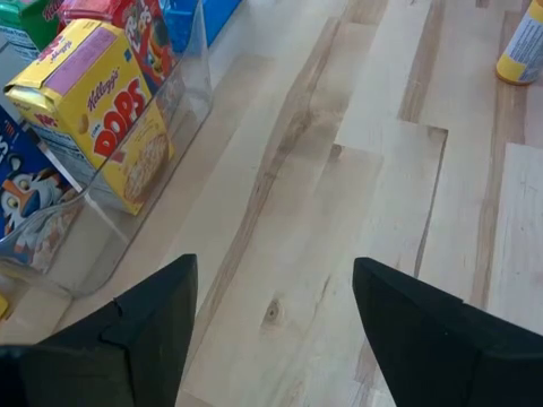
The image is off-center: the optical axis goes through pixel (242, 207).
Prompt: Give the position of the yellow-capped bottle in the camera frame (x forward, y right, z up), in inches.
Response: (11.9, 9.3, 5.4)

